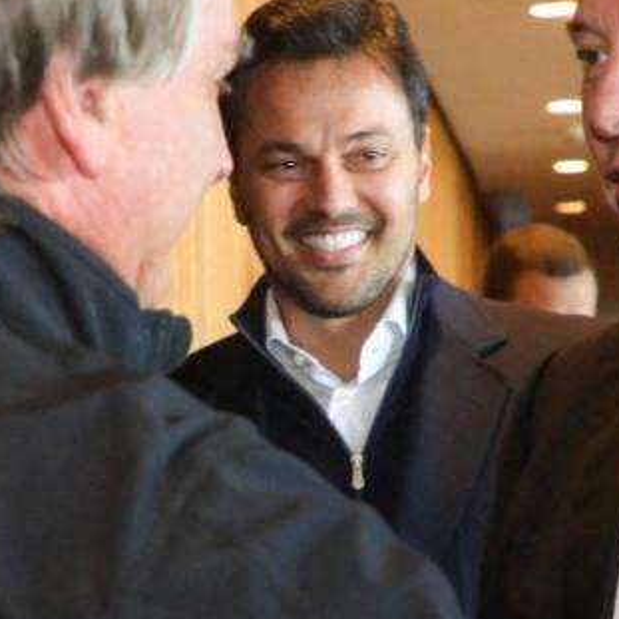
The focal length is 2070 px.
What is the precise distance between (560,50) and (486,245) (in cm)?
398

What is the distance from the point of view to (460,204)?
11.3 metres

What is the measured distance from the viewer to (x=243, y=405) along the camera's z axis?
10.2ft

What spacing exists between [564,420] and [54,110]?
2.68 ft

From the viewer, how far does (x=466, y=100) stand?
10129mm

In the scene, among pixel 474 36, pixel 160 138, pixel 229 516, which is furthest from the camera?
pixel 474 36

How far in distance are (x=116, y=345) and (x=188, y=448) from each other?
0.54 ft

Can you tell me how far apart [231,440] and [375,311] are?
1971 millimetres

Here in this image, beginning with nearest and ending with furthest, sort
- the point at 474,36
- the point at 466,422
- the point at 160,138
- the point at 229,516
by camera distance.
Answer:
the point at 229,516, the point at 160,138, the point at 466,422, the point at 474,36

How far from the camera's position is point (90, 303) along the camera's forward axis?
135 centimetres

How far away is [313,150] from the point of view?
10.8 ft

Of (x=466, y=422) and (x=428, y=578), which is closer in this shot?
(x=428, y=578)

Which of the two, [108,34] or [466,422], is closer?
[108,34]

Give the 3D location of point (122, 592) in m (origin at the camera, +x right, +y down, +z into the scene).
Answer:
(-0.11, 0.16, 1.17)

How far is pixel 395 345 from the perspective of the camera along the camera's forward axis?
3183 mm

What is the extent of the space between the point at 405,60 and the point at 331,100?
0.63ft

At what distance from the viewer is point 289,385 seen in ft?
10.1

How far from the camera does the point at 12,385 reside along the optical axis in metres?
1.24

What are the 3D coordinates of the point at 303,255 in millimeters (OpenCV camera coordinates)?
(-9, -84, 3224)

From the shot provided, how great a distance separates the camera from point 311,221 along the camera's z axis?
3.21 meters

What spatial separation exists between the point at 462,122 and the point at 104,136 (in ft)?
30.8

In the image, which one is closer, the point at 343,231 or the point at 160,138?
the point at 160,138

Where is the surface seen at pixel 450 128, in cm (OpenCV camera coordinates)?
(74, -95, 1087)
